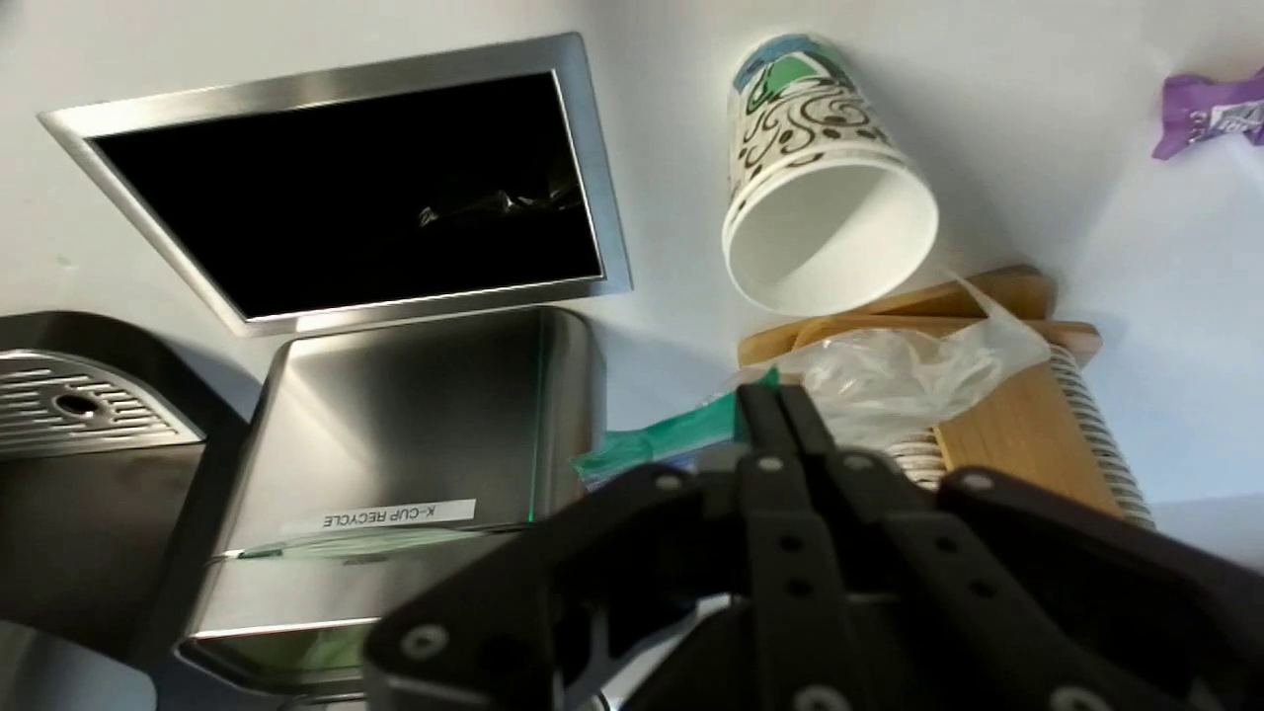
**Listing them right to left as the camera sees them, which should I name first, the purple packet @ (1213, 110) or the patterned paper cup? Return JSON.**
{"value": "the purple packet"}

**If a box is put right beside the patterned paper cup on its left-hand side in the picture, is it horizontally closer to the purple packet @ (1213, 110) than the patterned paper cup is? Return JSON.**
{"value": "no"}

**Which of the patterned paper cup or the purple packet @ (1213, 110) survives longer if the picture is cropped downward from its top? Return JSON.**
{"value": "the patterned paper cup"}

